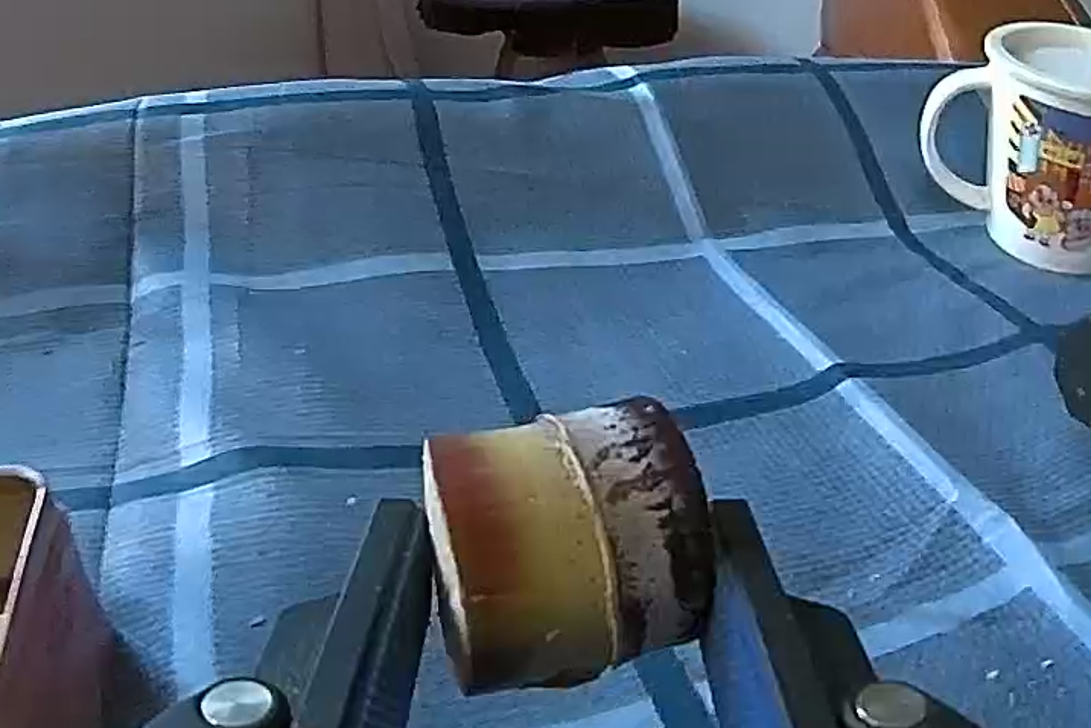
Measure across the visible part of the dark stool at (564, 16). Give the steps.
True size ≈ 57.3 cm
Opposite edges: (427, 26), (678, 9)
Size in pixels = sqrt((678 - 427)^2 + (26 - 9)^2) = 252 px
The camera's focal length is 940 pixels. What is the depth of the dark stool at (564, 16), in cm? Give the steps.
Depth = focal length * true size / size in pixels = 940 * 57.3 / 252 = 213.7 cm
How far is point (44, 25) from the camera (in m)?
1.41
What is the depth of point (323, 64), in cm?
244.2
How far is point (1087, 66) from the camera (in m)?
0.38
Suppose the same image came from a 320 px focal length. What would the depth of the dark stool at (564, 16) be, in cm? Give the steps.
Depth = focal length * true size / size in pixels = 320 * 57.3 / 252 = 72.8 cm
